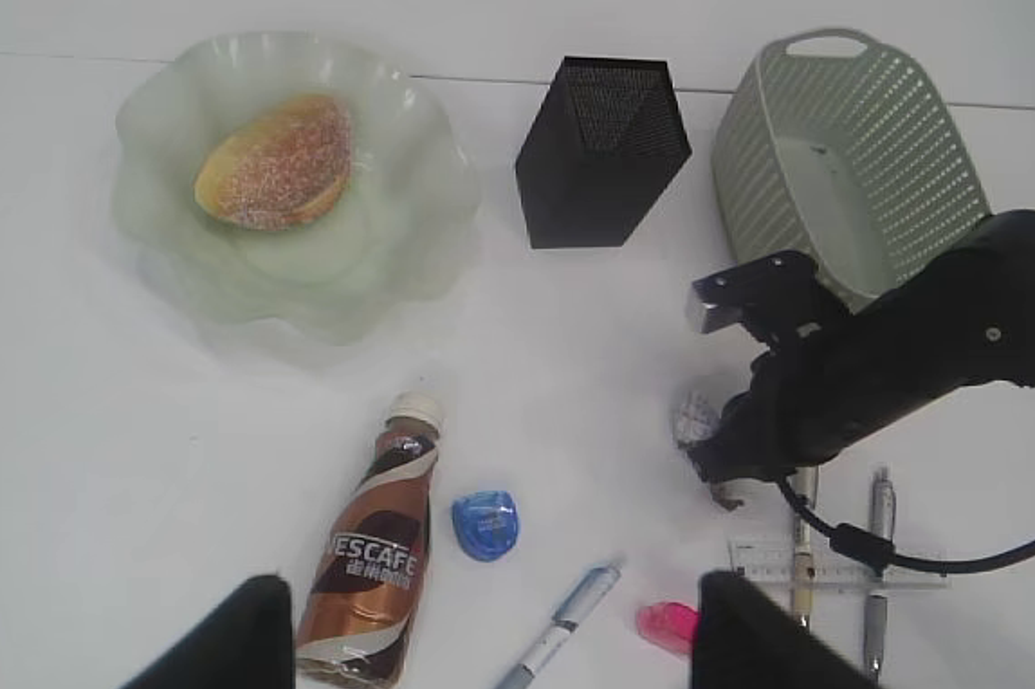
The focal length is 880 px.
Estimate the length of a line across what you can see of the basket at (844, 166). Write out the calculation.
Physical size ≈ 17.9 cm
Edge pixels: (727, 230), (940, 98)
Size in the image = √((940 - 727)² + (230 - 98)²) = 251 px
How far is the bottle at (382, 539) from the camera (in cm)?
47.2
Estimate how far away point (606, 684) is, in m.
0.523
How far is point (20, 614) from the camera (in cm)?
46.3
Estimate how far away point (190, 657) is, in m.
0.093
